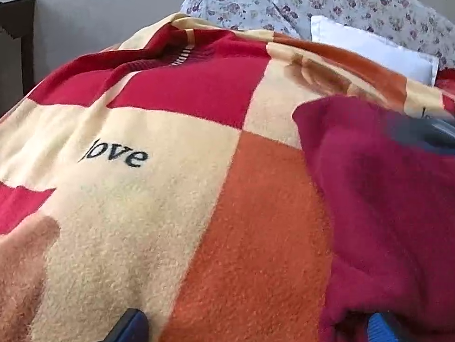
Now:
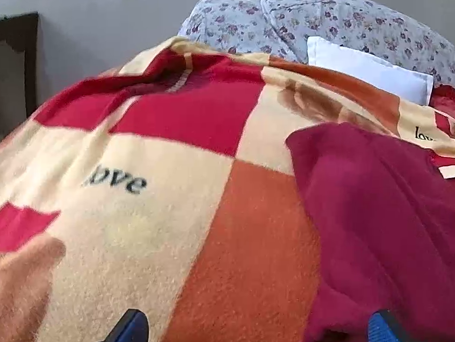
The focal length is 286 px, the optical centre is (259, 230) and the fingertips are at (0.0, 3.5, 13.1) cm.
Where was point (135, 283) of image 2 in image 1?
[136, 267]
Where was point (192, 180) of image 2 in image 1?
[197, 153]
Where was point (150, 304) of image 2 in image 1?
[152, 291]
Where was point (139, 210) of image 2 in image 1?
[140, 185]
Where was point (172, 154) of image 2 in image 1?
[175, 127]
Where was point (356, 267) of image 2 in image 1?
[374, 244]
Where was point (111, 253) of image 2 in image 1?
[109, 232]
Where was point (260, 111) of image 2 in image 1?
[266, 85]
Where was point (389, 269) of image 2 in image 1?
[408, 246]
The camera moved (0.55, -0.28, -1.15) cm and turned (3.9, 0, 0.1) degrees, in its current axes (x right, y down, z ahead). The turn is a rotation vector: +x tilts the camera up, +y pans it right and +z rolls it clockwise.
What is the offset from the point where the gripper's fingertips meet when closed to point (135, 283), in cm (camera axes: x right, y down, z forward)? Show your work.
Match in image 1: (136, 267)
Lens distortion: too large to triangulate
Depth by eye ~ 12.8 cm
Right of the camera ~ -6.1 cm
Down from the camera ~ 2.6 cm
Offset = (right, down, depth) - fingertips = (-6.1, 2.6, 12.8) - (0.0, 3.5, 13.1) = (-6.1, -0.9, -0.3) cm
Between the fingers? no
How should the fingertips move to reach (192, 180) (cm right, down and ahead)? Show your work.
Match in image 1: (197, 153)
Lens distortion: small
Without the rotation = (197, 153) rotated by (-3.9, 0, -0.1) degrees = (198, 174)
Parallax in x = 198 - 192 = 6 px, too small to triangulate
Depth by eye ~ 19.2 cm
Right of the camera ~ -4.6 cm
Down from the camera ~ -3.5 cm
Offset = (right, down, depth) - fingertips = (-4.6, -3.5, 19.2) - (0.0, 3.5, 13.1) = (-4.6, -7.0, 6.1) cm
Between the fingers? no
